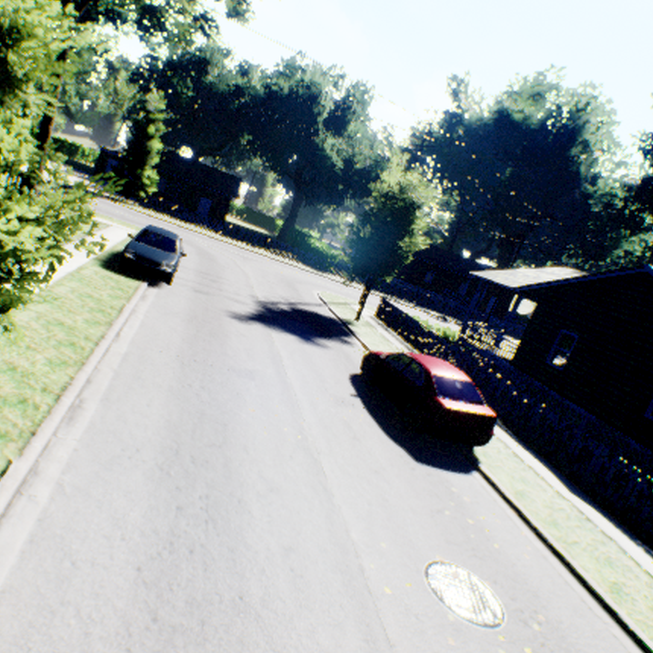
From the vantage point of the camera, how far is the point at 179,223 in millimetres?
38313

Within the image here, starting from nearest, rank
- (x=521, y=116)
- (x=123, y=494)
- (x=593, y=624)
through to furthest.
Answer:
(x=123, y=494) < (x=593, y=624) < (x=521, y=116)

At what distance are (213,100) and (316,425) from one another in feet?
220

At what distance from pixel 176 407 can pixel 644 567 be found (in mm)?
9538

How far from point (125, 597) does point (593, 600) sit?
24.0 feet

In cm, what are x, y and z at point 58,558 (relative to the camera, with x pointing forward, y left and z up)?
(494, 273, -234)

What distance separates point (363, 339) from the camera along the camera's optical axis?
21.1 metres

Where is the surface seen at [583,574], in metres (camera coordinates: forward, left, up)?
(8.63, -4.37, -4.21)

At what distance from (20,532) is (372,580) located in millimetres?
4214

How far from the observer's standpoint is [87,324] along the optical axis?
10818mm

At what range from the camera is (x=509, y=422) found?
17.2 metres

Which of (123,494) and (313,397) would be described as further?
(313,397)

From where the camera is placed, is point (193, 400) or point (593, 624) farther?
point (193, 400)

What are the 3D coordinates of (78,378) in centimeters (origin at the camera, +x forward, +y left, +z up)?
(831, 431, -90)

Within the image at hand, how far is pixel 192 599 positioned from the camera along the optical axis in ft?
16.7

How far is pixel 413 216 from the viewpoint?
76.3 feet

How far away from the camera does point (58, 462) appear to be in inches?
247

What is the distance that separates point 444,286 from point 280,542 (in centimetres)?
5903

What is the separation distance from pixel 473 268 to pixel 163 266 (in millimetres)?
51925

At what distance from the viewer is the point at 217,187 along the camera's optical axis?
170ft

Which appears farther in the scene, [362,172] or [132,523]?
[362,172]

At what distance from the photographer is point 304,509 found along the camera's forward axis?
742cm

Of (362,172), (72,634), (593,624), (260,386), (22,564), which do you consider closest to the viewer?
(72,634)
